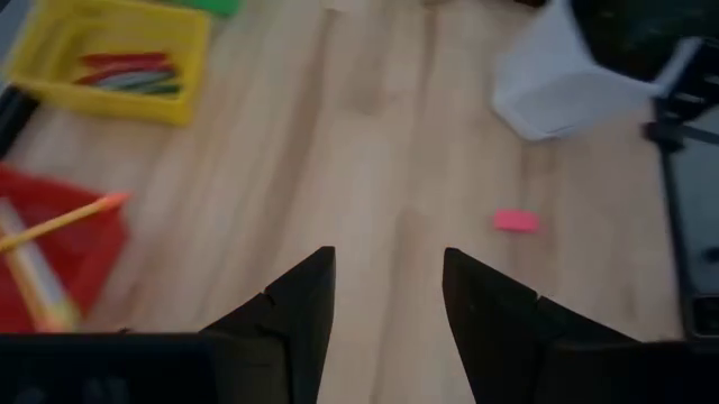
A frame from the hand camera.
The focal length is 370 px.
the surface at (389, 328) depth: 350 mm
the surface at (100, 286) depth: 309 mm
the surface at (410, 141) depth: 428 mm
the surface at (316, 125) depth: 413 mm
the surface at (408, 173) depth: 413 mm
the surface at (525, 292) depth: 76 mm
